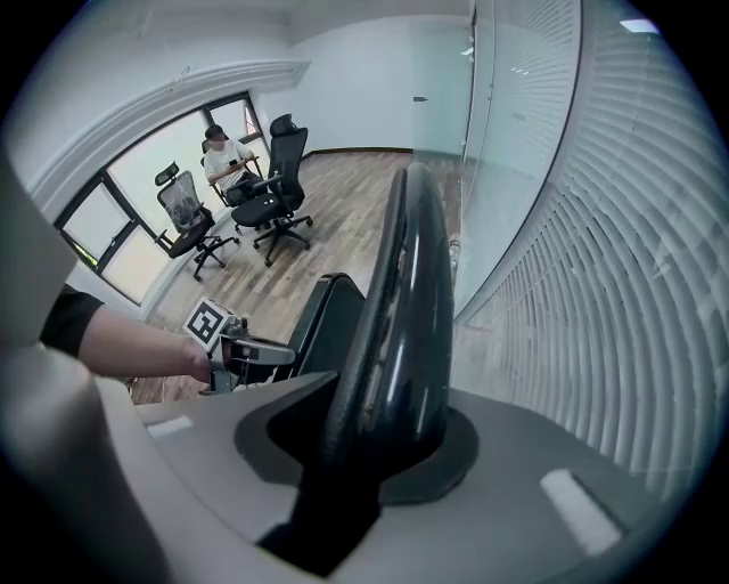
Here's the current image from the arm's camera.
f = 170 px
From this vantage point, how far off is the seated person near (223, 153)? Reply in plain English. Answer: The range from the camera to the seated person near (223, 153) is 52.2 in.
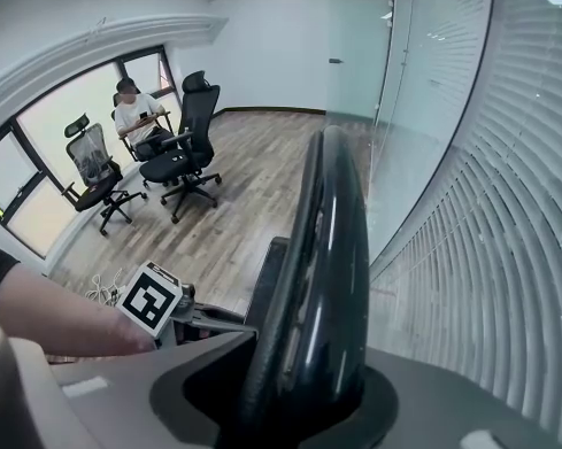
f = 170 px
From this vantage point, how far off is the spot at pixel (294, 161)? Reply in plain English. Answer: The range from the camera to the spot at pixel (294, 161) is 78.2 in.
